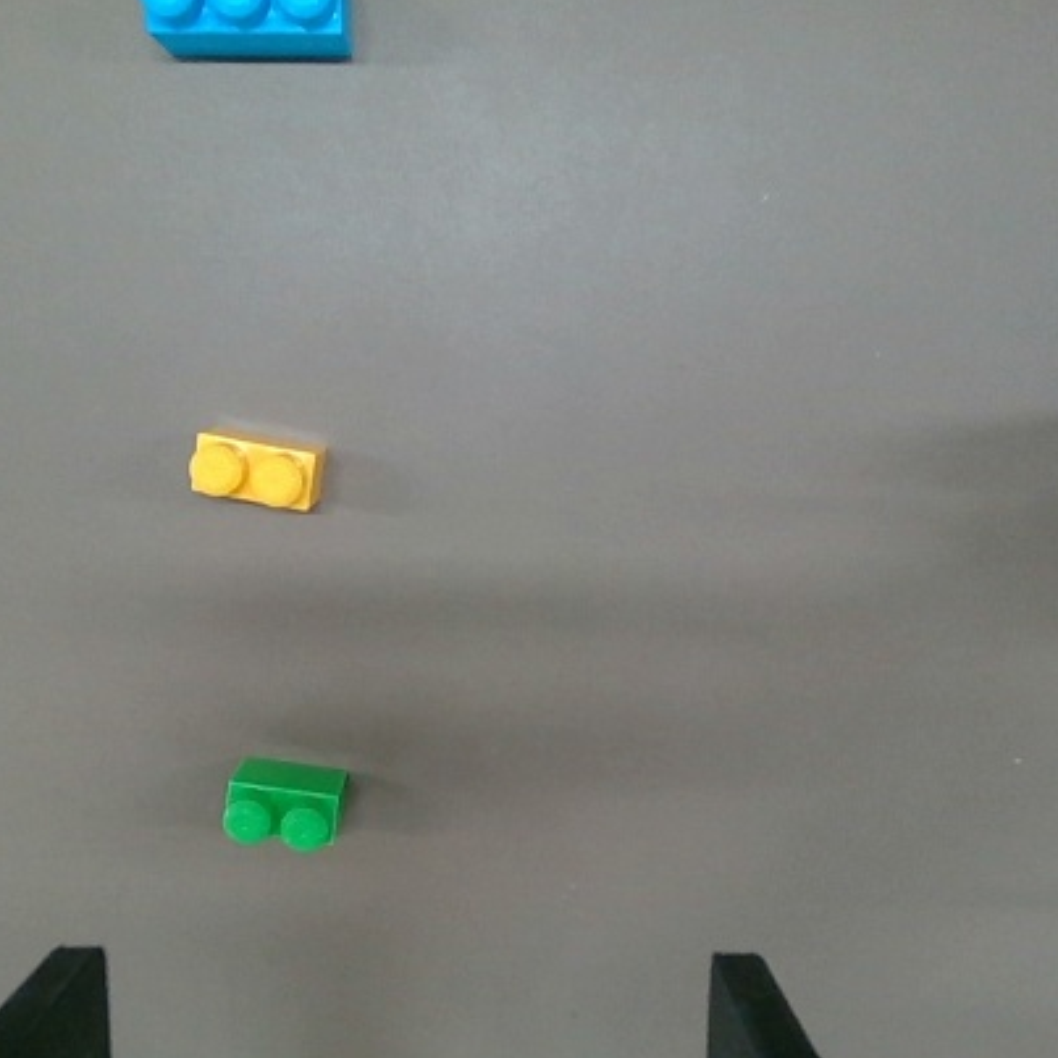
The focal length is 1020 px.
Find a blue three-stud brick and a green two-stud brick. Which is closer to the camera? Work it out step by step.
Blue three-stud brick: pixel (248, 3), depth ≈ 47.1 cm
Green two-stud brick: pixel (284, 802), depth ≈ 57.4 cm
Depths: 47.1 < 57.4
Closer: blue three-stud brick
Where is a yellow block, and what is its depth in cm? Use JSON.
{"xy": [258, 468], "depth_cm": 53.1}
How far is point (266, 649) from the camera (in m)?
0.595
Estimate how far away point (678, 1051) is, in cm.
65.9
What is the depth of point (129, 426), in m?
0.565
